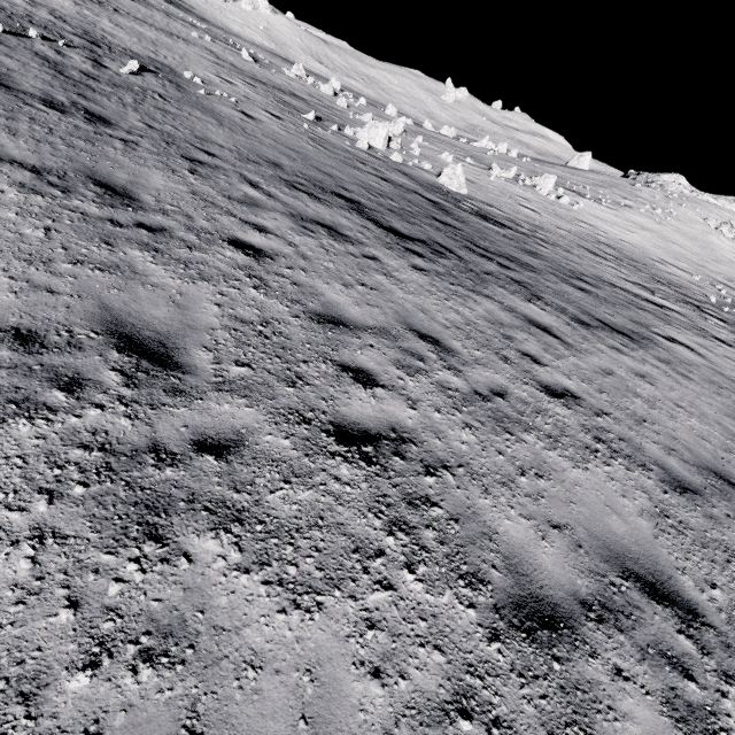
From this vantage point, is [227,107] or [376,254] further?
[227,107]

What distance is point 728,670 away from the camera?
337 centimetres

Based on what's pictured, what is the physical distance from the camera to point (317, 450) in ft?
11.6

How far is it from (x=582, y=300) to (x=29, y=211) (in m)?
13.9

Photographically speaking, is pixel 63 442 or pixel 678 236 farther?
pixel 678 236

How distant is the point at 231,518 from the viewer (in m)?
2.75

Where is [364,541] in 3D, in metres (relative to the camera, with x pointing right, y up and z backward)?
(-0.02, -1.42, -3.01)

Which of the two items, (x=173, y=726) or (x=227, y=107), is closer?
(x=173, y=726)

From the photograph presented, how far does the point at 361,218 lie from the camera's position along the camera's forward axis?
9938mm

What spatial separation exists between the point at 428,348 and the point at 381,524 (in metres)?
3.27

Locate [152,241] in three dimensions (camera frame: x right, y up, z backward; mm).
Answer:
(-3074, 1795, -5246)

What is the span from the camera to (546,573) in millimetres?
3426

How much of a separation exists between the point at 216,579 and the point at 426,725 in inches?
62.3

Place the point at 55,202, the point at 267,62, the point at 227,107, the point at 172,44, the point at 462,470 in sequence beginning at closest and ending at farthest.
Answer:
the point at 462,470 < the point at 55,202 < the point at 227,107 < the point at 172,44 < the point at 267,62

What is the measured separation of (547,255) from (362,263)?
1186cm

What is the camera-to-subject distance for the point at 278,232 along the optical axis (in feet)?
23.5

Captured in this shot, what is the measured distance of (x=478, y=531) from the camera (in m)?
3.51

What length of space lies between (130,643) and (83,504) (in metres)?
0.95

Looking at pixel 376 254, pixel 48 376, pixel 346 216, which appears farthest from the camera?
pixel 346 216

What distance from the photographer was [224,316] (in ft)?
15.0

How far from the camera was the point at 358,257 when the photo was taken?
772 centimetres

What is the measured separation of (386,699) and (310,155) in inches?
602

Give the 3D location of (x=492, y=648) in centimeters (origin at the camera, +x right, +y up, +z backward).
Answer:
(93, -209, -274)
